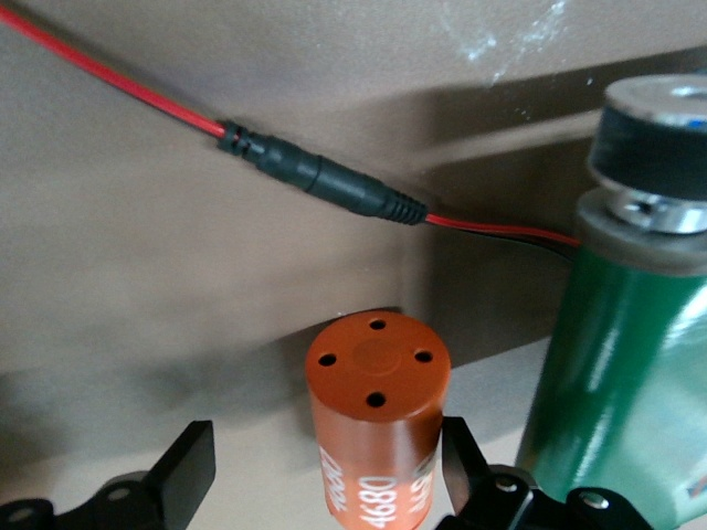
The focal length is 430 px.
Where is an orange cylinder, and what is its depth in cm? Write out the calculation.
Pixel: (379, 367)
Edge pixels: (314, 420), (441, 420)
Size in pixels = 441 - 314 = 127 px
Actual size ≈ 3.8 cm
Depth = focal length · actual size / size in pixels = 430 · 3.8 / 127 = 12.9 cm
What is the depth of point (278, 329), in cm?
14.2
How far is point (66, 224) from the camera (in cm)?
10.3
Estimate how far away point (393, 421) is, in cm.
11.3
